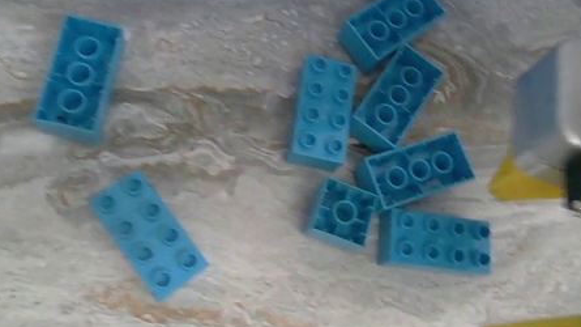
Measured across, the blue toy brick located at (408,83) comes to 3.2 cm.
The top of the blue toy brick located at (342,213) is 2.3 cm above the counter.
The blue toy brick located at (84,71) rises 2.4 cm from the counter.
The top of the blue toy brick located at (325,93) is 2.3 cm above the counter.
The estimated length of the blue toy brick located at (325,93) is 6.6 cm.
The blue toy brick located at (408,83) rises 2.4 cm from the counter.
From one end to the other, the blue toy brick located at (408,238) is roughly 6.7 cm.
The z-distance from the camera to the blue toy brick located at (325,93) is 30.3 cm.
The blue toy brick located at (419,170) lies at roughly 30.6 cm from the camera.
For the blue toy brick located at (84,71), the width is 3.4 cm.
